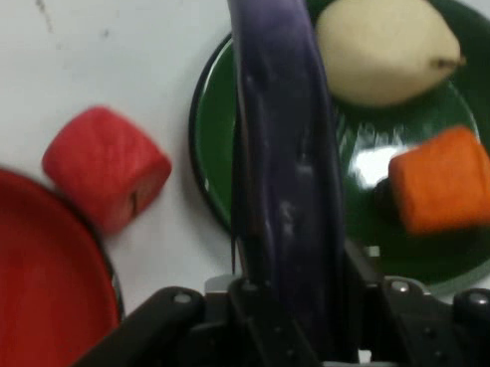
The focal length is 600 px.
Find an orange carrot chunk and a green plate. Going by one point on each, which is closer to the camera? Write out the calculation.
Orange carrot chunk: pixel (443, 181), depth ~ 33.4 cm
Green plate: pixel (479, 96), depth ~ 40.1 cm
Depths: 33.4 < 40.1
Closer to the camera: orange carrot chunk
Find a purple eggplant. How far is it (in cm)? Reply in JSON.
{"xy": [289, 231], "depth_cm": 16.1}
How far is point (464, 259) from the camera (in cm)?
35.2
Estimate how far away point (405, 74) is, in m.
0.361
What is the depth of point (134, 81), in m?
0.437
